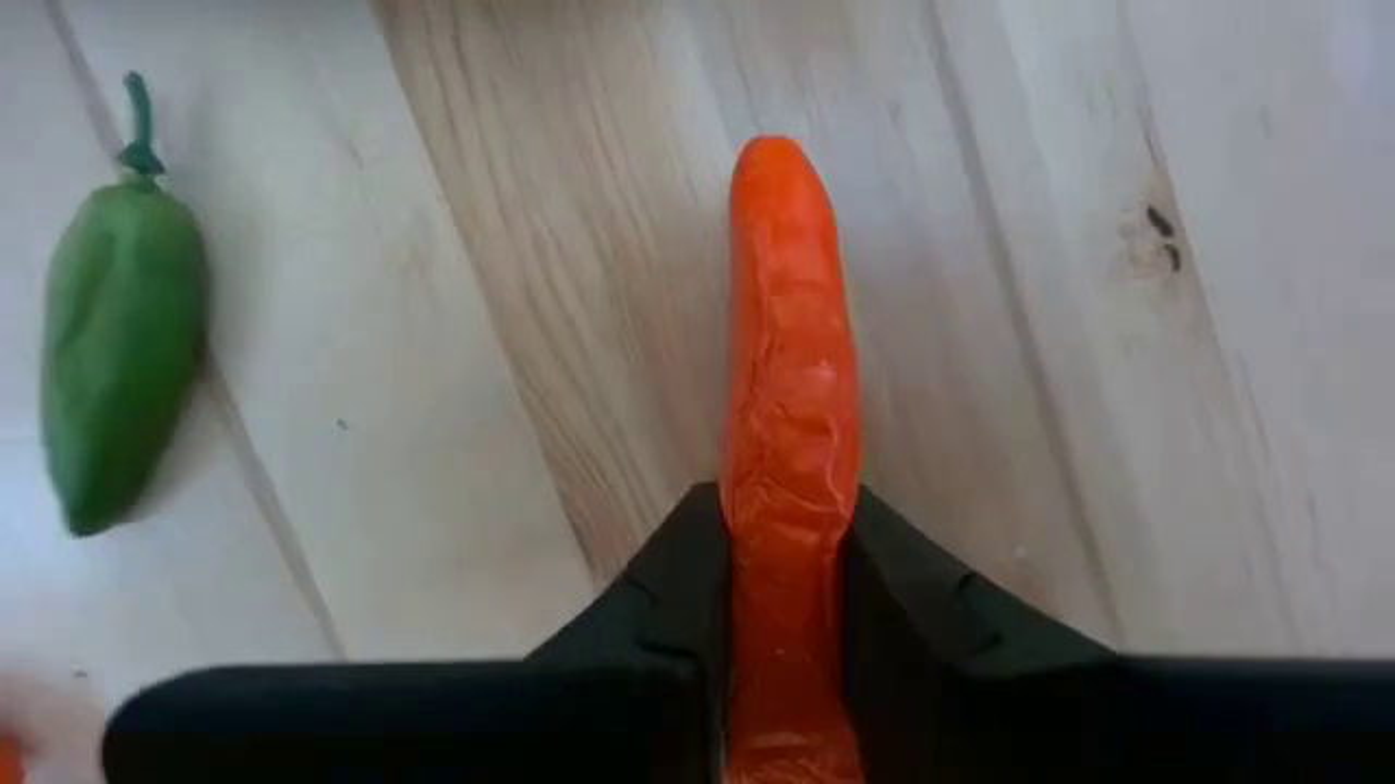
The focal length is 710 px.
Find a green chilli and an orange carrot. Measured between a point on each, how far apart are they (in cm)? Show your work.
Green chilli: at (120, 358), depth: about 10.2 cm
Orange carrot: at (787, 347), depth: about 8.7 cm
Difference in the image plane: about 9.5 cm
Depth difference = 10.2 - 8.7 = 1.5 cm
Distance = sqrt(difference in the image plane^2 + depth difference^2) = sqrt(9.5^2 + 1.5^2) = 9.6 cm
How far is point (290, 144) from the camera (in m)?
0.108
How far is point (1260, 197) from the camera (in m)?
0.106
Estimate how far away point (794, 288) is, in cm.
8.9
